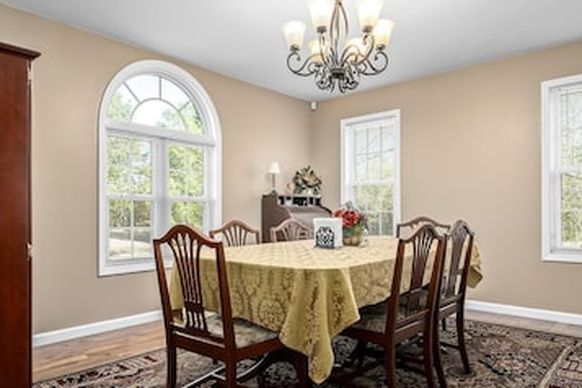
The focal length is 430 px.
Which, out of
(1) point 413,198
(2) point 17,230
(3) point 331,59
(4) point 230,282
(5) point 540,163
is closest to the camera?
(2) point 17,230

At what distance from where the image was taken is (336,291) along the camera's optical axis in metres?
1.90

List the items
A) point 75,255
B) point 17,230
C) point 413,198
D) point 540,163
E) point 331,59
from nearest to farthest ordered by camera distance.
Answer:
point 17,230, point 331,59, point 75,255, point 540,163, point 413,198

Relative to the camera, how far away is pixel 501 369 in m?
2.87

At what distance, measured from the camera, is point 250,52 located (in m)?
4.31

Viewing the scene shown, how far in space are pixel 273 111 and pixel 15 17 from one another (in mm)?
2938

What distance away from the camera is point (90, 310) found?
3.65 meters

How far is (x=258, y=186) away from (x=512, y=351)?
3144mm

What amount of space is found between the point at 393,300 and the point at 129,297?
2784mm

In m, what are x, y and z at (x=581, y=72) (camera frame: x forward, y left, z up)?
(4.15, -2.65, 1.11)

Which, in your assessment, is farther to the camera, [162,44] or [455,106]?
[455,106]

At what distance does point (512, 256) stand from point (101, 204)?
13.1 ft

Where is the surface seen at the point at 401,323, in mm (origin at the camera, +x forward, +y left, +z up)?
(2215, -558, -663)

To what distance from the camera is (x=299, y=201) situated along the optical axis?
5465mm

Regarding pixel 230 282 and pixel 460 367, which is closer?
pixel 230 282

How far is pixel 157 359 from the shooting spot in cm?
303

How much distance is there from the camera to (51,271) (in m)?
3.41

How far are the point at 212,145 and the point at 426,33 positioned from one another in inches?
94.0

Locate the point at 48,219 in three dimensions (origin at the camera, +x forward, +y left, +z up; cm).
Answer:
(343, 197, -21)

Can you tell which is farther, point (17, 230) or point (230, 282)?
point (230, 282)

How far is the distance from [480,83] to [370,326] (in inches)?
138

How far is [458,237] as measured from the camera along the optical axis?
257 centimetres

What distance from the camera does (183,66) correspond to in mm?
4502
